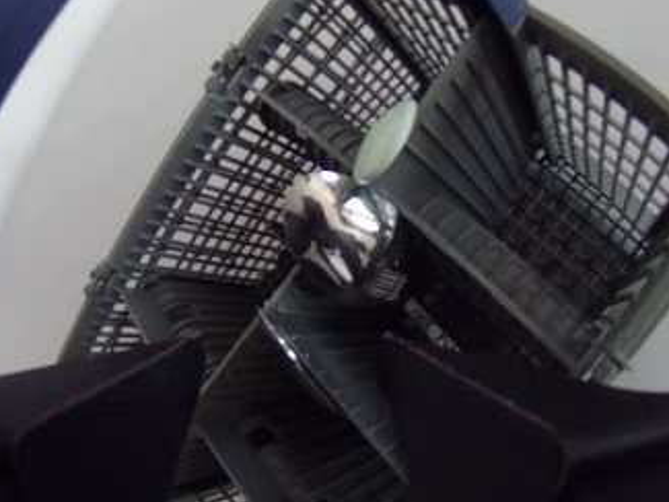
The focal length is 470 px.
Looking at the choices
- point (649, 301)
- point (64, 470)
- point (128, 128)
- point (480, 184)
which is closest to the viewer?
point (64, 470)

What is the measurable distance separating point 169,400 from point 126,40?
0.460 m

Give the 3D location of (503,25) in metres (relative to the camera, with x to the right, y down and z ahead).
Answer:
(0.042, -0.054, 0.098)

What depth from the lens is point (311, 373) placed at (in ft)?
0.417

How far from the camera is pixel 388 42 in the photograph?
0.171 meters

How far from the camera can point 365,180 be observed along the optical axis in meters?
0.113

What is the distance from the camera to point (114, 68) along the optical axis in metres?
0.426

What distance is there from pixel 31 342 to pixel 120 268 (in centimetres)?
38.6

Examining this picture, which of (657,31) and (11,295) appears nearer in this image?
(657,31)

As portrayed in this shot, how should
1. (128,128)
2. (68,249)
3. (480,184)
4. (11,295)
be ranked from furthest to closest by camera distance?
(11,295)
(68,249)
(128,128)
(480,184)

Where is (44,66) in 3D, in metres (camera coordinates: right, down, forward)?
(-0.346, -0.221, 0.451)

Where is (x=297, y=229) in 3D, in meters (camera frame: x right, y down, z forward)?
(-0.010, -0.006, 0.120)

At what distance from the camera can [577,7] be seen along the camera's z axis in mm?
199

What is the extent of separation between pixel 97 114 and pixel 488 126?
1.391ft

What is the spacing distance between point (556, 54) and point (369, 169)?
0.059 m

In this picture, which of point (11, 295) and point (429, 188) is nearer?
point (429, 188)

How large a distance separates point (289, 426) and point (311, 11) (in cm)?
15.3

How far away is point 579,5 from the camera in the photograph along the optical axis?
0.199m

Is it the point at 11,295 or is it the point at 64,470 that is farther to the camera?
the point at 11,295

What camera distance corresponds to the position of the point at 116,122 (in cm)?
40.3

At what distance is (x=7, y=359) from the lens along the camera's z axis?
48.8cm

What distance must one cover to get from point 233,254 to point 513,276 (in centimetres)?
14.1

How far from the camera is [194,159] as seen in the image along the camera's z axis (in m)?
0.165
